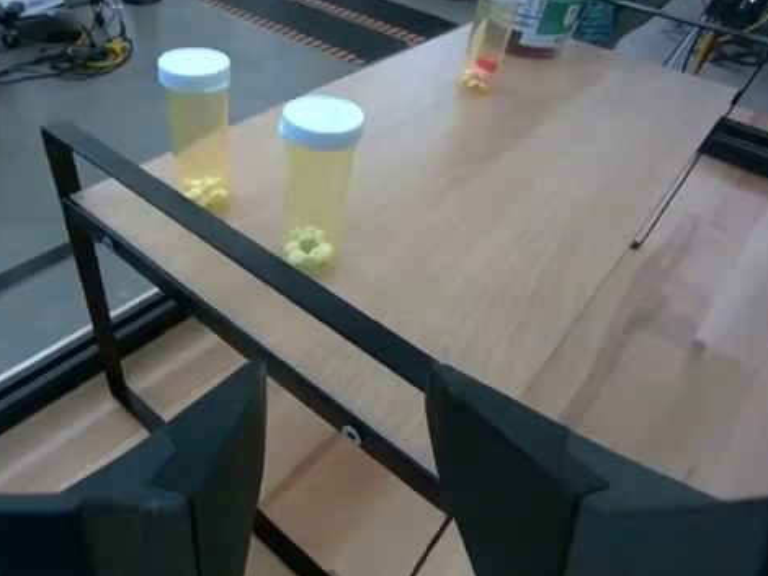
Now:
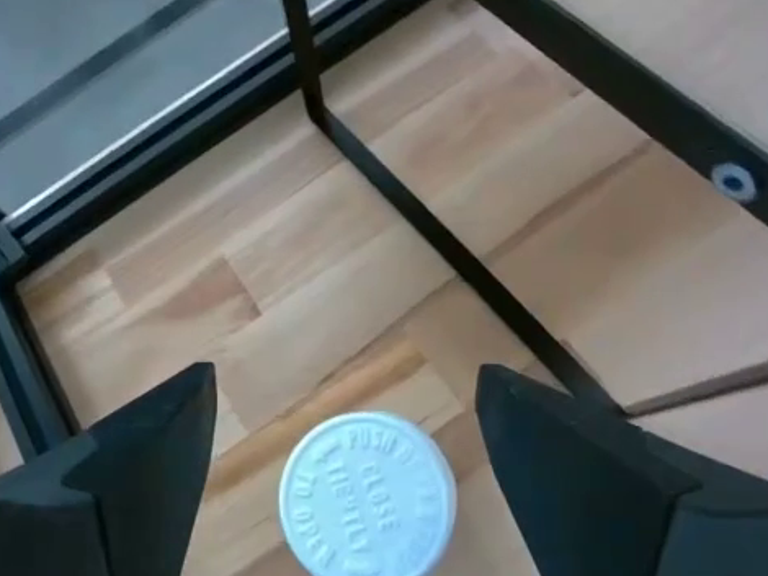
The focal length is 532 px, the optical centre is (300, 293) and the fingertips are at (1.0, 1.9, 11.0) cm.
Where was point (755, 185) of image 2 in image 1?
[360, 436]
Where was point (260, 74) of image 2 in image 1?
[68, 360]
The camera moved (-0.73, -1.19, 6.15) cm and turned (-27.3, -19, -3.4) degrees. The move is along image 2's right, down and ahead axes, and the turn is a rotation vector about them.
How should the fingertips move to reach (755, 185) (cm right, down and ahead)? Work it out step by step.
Same point in image 1: (360, 436)
Lens distortion: small
With the camera's turn undone = (360, 436) rotated by (27.3, 19, 3.4) degrees = (552, 186)
Parallax in x = 552 - 755 = -203 px
Pixels from centre = 552 - 300 = 252 px
Depth = (focal length * move right - pixels from centre * move ahead) / parallax = (532 * (-0.73) - 252 * 6.15) / (-203) = (-388.36 - 1549.8) / (-203) = -1938.16 / (-203) = 9.5 cm
Right of the camera = (x - centre x) * depth / focal length = (755 - 300) * 9.5 / 532 = 8.1 cm
Down from the camera = (y - centre y) * depth / focal length = (185 - 293) * 9.5 / 532 = -1.9 cm
From the fingertips = (right, down, depth) - fingertips = (8.1, -1.9, 9.5) - (1.0, 1.9, 11.0) = (7.1, -3.8, -1.5) cm
Would closing now pinch that exact spot? no
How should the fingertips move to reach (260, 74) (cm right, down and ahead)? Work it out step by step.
Same point in image 1: (68, 360)
Lens distortion: small, but there's too little parallax to triangulate reliably
Depth ≈ 27.6 cm
Right of the camera = (x - centre x) * depth / focal length = (260 - 300) * 27.6 / 532 = -2.1 cm
Down from the camera = (y - centre y) * depth / focal length = (74 - 293) * 27.6 / 532 = -11.4 cm
From the fingertips = (right, down, depth) - fingertips = (-2.1, -11.4, 27.6) - (1.0, 1.9, 11.0) = (-3.1, -13.3, 16.6) cm
Would closing now pinch that exact spot? no
